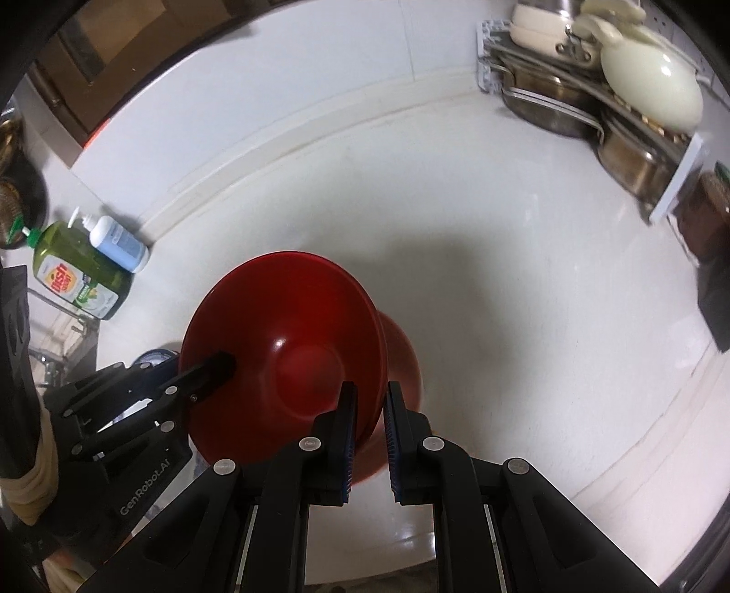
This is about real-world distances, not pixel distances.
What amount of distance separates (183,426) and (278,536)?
8.1 cm

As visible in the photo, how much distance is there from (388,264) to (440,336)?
86 millimetres

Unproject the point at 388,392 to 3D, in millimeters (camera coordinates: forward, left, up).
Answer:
(112, -8, -32)

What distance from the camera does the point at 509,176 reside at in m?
0.28

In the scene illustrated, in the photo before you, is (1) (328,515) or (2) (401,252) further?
(2) (401,252)

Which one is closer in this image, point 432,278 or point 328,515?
point 328,515

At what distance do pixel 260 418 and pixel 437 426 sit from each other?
0.13 meters

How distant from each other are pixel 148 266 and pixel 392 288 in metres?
0.43

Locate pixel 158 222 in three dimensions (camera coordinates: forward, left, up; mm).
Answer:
(374, 371, 161)

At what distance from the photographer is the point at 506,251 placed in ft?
0.80

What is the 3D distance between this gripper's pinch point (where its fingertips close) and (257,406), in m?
0.08

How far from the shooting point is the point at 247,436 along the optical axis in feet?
0.45

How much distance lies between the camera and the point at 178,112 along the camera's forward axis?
0.25 m

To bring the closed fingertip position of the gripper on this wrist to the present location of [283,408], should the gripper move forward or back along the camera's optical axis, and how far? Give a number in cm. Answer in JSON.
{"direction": "forward", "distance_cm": 3.1}

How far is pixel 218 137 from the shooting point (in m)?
0.32

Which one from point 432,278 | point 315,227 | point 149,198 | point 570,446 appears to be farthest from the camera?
point 149,198

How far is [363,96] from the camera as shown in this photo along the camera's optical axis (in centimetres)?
34.8

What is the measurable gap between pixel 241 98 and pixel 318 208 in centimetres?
22.1

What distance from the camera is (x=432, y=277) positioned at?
0.823 ft

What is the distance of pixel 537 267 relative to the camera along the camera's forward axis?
23.1cm

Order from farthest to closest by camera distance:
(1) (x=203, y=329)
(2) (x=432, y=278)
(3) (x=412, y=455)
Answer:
(2) (x=432, y=278), (1) (x=203, y=329), (3) (x=412, y=455)

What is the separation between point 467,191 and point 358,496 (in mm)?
320

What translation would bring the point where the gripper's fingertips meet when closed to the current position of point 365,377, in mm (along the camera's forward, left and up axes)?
(14, 3, 4)

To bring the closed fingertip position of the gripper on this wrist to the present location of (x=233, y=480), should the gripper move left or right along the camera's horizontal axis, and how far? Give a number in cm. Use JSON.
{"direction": "left", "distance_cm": 3.8}

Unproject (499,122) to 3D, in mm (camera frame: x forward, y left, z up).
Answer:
(329, -202, 297)

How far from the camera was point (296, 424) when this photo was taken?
15.4cm

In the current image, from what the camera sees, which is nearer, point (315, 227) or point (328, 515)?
point (328, 515)
